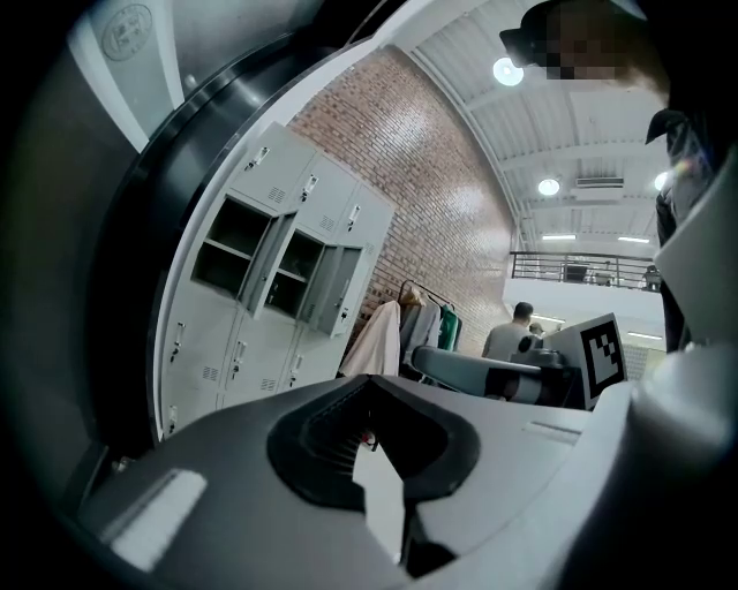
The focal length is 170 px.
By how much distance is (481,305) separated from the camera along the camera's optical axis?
3.478 meters

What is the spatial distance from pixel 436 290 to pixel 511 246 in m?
5.125

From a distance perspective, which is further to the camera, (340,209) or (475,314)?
(475,314)

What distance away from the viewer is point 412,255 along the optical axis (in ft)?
6.257

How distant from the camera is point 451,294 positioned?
255.4cm

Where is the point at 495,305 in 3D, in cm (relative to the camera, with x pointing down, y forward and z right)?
(37.4, 421.2, 347.5)

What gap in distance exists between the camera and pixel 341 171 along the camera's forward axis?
0.868 m

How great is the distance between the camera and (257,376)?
0.734 meters

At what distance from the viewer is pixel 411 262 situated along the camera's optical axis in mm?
1914

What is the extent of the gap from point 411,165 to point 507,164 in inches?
163.95

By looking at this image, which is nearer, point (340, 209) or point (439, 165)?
point (340, 209)

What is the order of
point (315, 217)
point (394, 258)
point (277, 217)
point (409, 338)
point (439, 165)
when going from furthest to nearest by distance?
point (439, 165) > point (394, 258) > point (409, 338) > point (315, 217) > point (277, 217)

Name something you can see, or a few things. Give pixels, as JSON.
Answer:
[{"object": "person", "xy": [507, 334]}]

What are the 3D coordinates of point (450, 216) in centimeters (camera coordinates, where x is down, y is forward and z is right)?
(-114.2, 233.6, 119.7)

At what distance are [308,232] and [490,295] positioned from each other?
4508 mm

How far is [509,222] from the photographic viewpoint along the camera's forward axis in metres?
4.690

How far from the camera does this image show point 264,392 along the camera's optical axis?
75.5cm

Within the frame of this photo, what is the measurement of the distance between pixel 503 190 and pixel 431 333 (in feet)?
18.983
